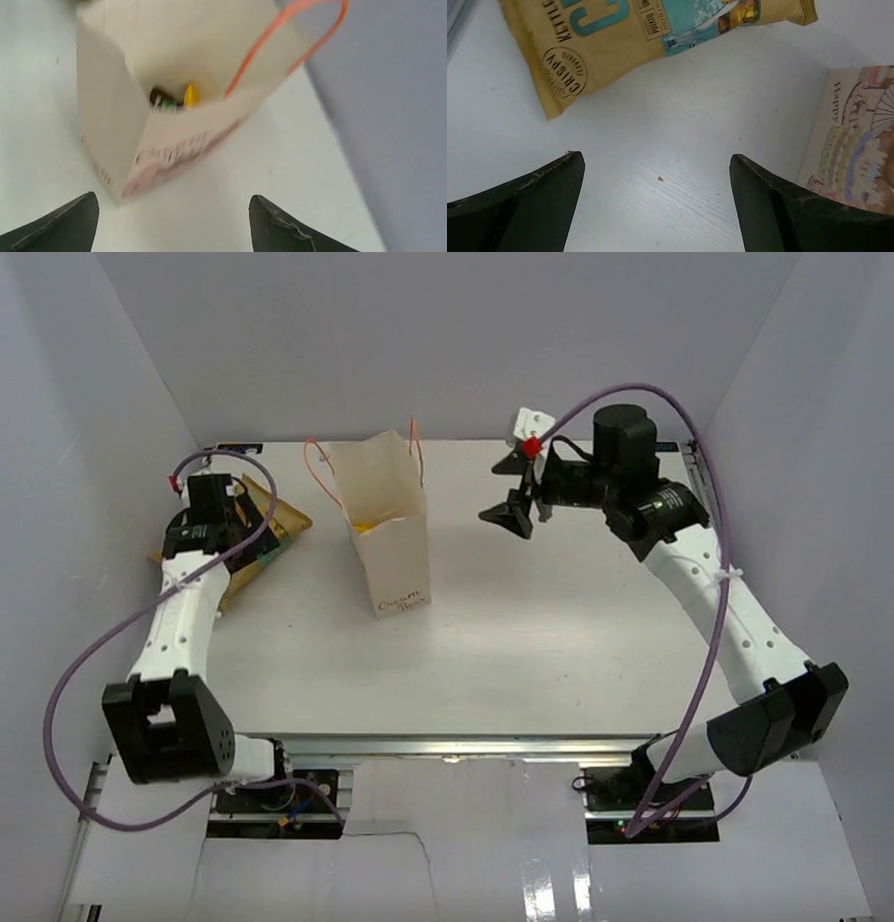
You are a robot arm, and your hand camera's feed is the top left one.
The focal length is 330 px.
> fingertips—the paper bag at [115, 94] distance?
approx. 17.5 cm
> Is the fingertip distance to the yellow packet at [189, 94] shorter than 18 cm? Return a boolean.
false
